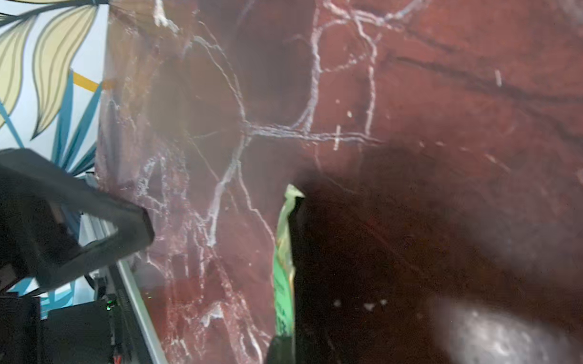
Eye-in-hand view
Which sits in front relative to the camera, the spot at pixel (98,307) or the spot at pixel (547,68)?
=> the spot at pixel (547,68)
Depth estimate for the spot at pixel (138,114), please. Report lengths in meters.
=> 0.332 meters
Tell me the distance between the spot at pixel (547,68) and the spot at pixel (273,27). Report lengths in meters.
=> 0.118 meters
